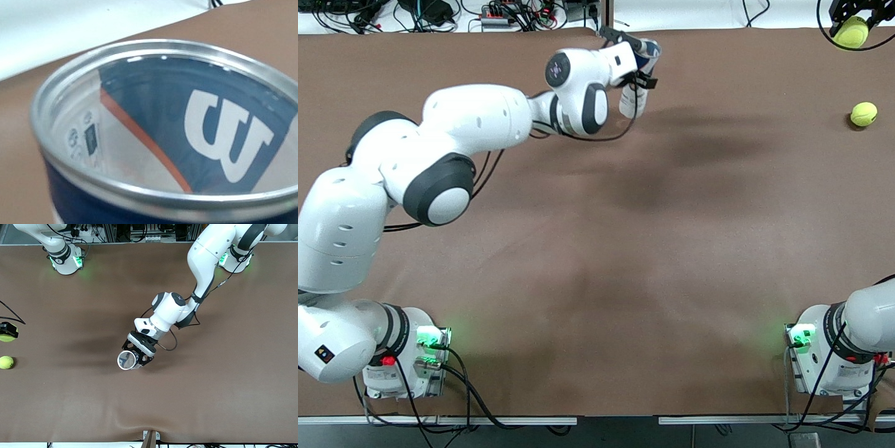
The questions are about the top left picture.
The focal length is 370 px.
What's the depth of pixel (231,47) in this frame? Use a full sentence.
Answer:
The depth of pixel (231,47) is 53.6 centimetres.
what is distance of pixel (192,121) to the camera
Use a full sentence.
Answer:
Pixel (192,121) is at a depth of 14.2 centimetres.
I want to know how far pixel (193,134) is from the camera. Use a full sentence.
Answer:
In this image, the depth of pixel (193,134) is roughly 14.4 centimetres.
